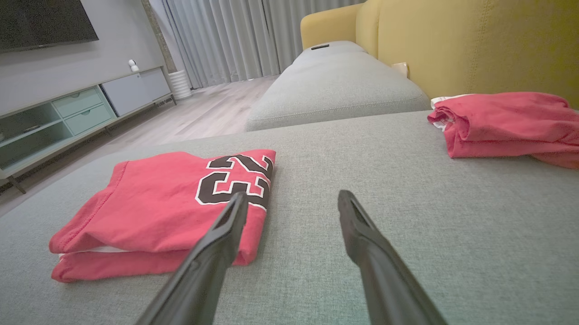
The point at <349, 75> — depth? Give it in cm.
Roughly 79.5 cm.
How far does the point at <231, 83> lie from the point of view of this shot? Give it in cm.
373.7 cm or so.
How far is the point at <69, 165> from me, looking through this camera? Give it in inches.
Its depth is about 67.5 in.
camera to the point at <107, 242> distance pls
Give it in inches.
Somewhere near 7.5 in.
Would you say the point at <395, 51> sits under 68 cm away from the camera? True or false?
False
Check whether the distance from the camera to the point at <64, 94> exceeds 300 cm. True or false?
False
